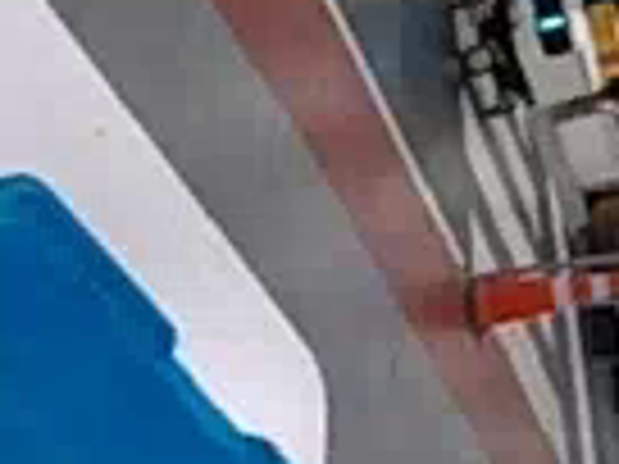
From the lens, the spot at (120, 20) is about 2.20 metres away.
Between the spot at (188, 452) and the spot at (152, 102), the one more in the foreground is the spot at (188, 452).
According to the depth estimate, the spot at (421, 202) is 4.66 metres from the camera.
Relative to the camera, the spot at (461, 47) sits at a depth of 6.58 metres.
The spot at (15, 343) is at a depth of 0.36 metres.
